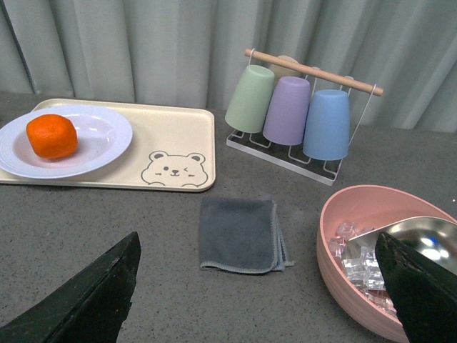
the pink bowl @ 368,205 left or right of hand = right
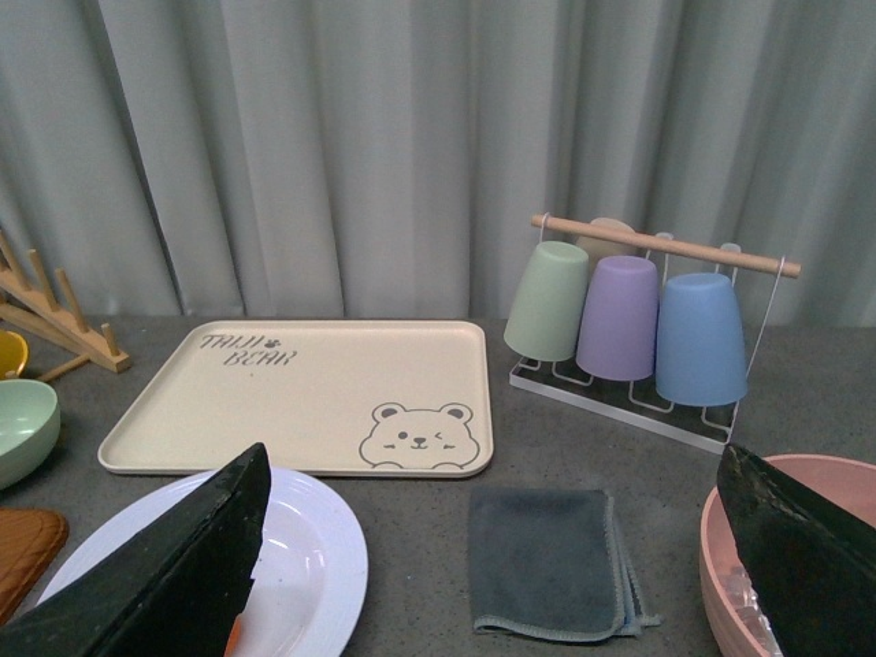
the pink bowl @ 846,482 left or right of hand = right
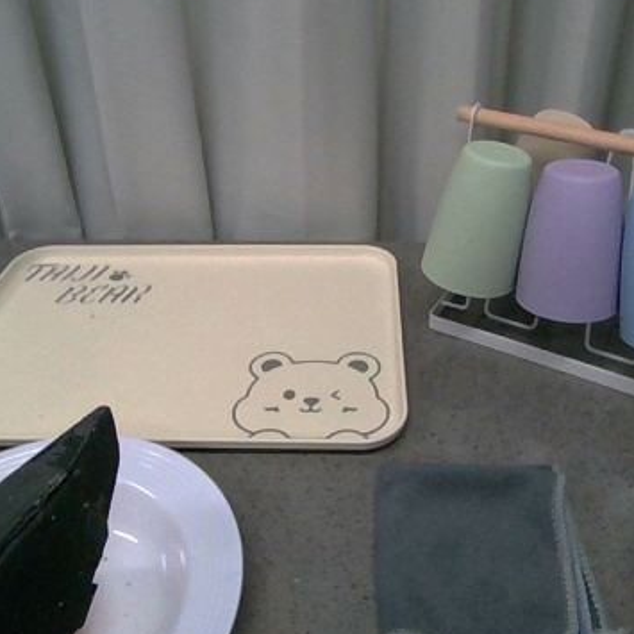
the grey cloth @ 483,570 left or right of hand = right
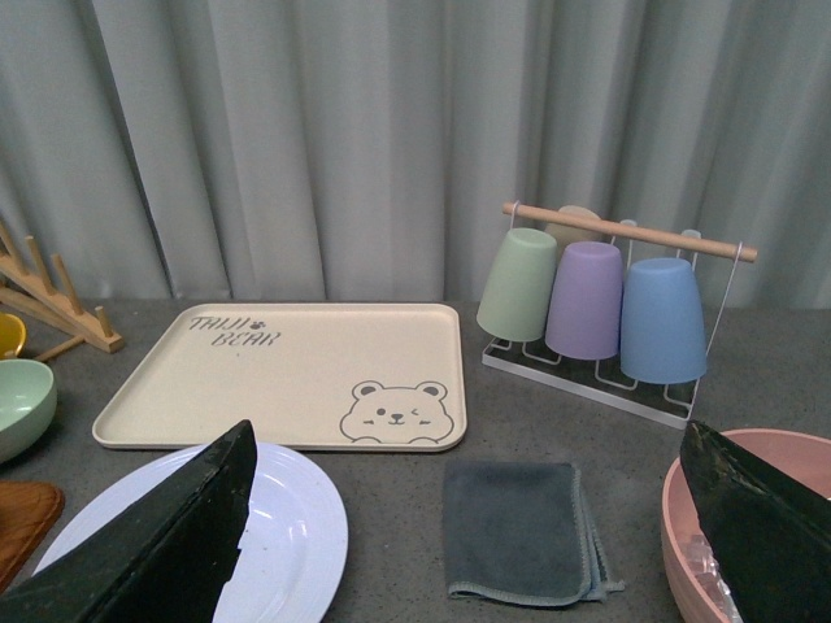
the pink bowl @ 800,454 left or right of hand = right
